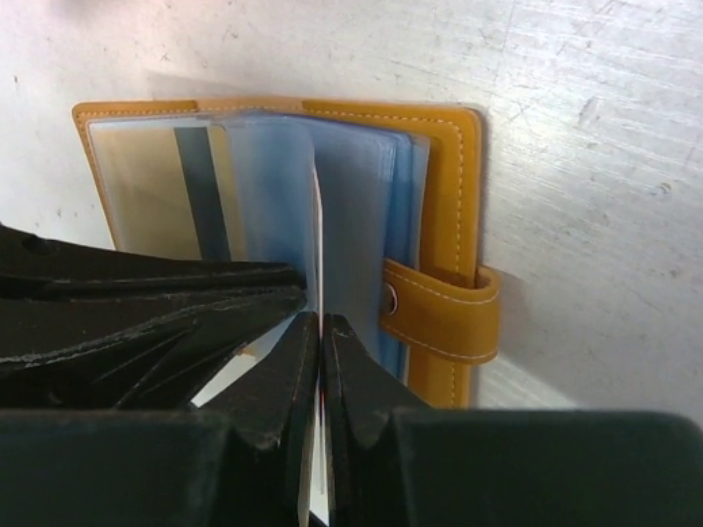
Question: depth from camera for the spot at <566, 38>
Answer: 0.109 m

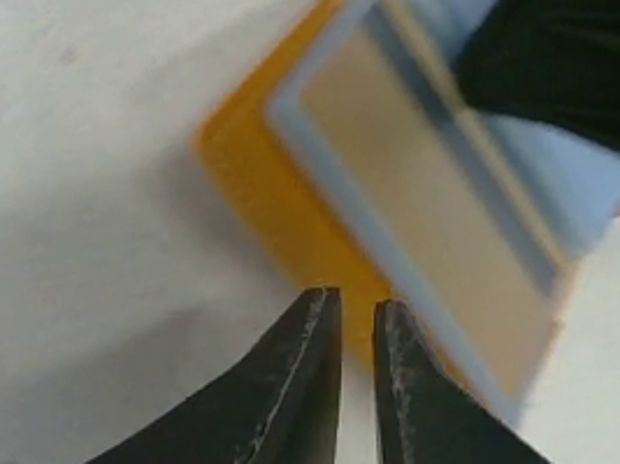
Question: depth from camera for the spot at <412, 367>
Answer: 0.109 m

